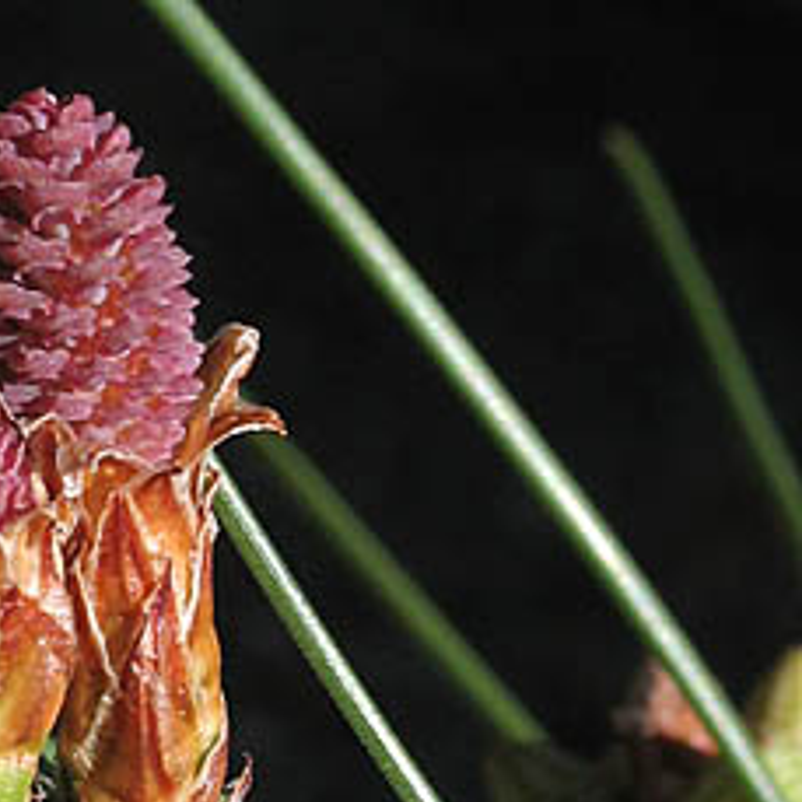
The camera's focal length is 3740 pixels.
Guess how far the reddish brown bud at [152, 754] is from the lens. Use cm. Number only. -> 13.3
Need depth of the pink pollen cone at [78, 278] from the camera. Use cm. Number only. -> 13.0
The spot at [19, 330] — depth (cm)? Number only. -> 13.1
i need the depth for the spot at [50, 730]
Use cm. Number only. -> 13.6
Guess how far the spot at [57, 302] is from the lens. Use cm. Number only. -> 13.1
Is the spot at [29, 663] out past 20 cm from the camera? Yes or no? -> No.
